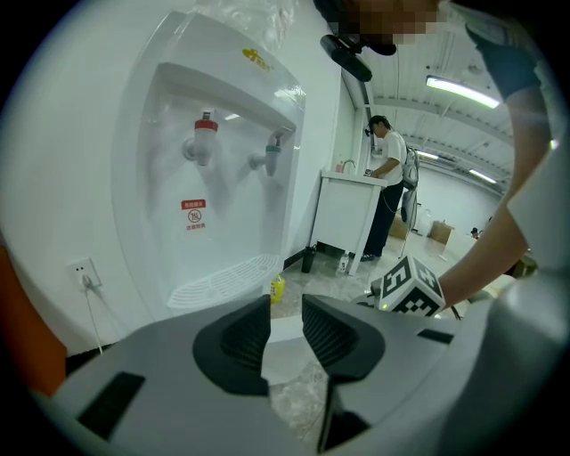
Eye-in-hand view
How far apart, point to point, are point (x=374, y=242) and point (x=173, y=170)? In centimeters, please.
164.1
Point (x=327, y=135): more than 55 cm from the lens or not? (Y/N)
Y
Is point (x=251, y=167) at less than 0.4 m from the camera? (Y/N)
Y
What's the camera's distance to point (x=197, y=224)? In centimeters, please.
17.7
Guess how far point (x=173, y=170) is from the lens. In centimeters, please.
13.0
